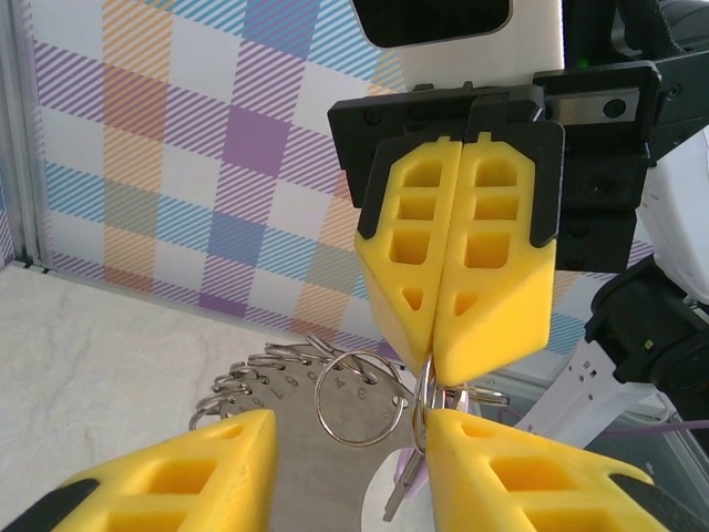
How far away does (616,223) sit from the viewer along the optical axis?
14.6 centimetres

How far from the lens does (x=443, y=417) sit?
3.31 inches

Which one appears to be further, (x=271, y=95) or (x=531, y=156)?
(x=271, y=95)

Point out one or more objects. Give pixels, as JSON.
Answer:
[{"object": "key", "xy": [404, 483]}]

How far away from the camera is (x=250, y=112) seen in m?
0.613

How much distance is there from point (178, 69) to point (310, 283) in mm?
389

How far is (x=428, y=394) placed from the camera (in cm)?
9.9

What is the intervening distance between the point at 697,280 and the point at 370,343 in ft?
1.932

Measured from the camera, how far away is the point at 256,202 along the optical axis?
691 mm

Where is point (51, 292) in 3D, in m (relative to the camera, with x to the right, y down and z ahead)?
(-0.464, 0.038, 0.674)

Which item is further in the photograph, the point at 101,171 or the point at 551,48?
the point at 101,171

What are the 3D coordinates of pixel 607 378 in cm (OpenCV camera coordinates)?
(23.7, 10.1, 39.4)

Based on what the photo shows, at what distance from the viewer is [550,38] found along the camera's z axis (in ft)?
0.417

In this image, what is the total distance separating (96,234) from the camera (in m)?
0.740

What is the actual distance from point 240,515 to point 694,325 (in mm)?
409

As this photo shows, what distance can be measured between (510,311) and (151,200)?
2.320 feet

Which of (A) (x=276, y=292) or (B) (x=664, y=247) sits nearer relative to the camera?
(B) (x=664, y=247)

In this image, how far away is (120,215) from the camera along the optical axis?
2.350 feet
